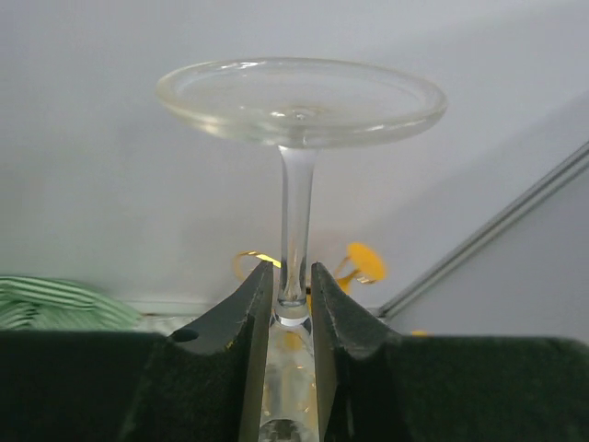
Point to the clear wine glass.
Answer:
(296,184)

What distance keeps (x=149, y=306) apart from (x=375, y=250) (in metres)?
0.446

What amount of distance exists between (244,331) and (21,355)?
0.050m

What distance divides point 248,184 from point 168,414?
0.465 m

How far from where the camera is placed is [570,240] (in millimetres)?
682

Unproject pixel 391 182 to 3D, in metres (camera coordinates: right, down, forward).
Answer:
(0.153, -0.070, 0.579)

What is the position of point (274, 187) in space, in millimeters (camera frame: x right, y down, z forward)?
(-32, -55, 511)

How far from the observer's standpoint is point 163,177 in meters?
0.440

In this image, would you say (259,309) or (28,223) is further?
(28,223)

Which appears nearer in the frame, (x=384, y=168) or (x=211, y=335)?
(x=211, y=335)

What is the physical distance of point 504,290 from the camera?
766mm

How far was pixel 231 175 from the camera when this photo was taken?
0.471 metres

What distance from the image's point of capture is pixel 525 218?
751mm

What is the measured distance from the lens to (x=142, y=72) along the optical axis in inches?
13.39

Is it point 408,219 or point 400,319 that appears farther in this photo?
point 400,319

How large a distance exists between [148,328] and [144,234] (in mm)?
187

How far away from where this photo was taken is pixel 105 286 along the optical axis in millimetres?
574

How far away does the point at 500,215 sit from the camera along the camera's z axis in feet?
2.532
